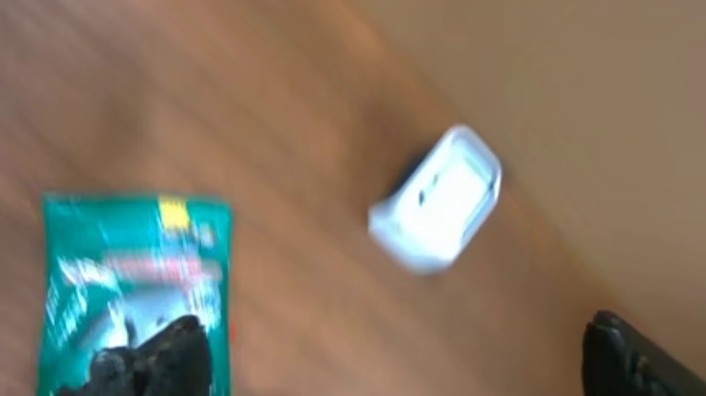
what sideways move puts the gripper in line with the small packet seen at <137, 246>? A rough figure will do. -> The lateral offset of the small packet seen at <137, 246> from the gripper fingertips is 20cm left.
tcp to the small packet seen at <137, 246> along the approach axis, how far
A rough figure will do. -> To be level with the small packet seen at <137, 246>, the gripper must still advance 27cm.
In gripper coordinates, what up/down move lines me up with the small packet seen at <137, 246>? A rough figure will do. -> For the arm to point straight at the small packet seen at <137, 246>, its up/down shift in gripper coordinates is 17cm down.
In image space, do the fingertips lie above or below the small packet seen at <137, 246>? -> The fingertips appear below the small packet seen at <137, 246> in the photo.
